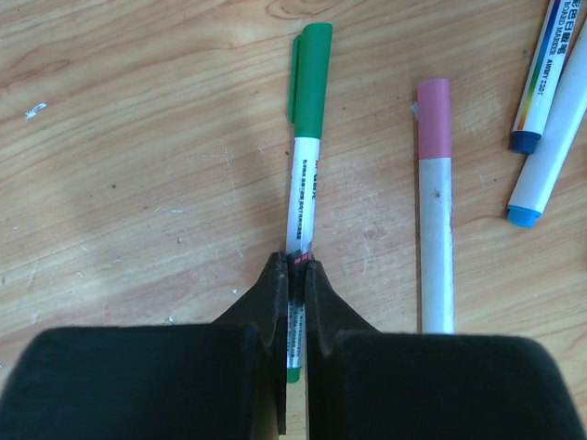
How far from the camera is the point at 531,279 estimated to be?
0.516ft

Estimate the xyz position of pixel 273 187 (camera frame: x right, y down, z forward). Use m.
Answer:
(-0.008, -0.013, 0.149)

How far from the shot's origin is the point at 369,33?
0.144m

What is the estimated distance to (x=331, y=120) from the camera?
147mm

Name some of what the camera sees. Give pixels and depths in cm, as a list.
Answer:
- green pen (306, 195): 13.8 cm
- pink cap (434, 118): 13.9 cm

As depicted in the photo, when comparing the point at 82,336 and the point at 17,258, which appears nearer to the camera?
the point at 82,336

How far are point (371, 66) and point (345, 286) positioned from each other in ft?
0.299

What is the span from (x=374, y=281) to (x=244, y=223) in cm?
6.0

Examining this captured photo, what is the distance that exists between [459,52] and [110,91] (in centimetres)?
14.0

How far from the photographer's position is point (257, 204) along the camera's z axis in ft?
0.490

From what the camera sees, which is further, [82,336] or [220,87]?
[220,87]

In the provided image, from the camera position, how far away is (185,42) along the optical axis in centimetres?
14.1

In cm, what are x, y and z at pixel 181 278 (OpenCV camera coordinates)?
(-4.7, 2.4, 15.2)

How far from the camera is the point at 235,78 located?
0.144 m

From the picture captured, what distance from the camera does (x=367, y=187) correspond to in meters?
0.150

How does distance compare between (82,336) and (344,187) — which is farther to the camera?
(344,187)

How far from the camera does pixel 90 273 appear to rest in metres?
0.150

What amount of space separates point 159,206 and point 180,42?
0.213ft
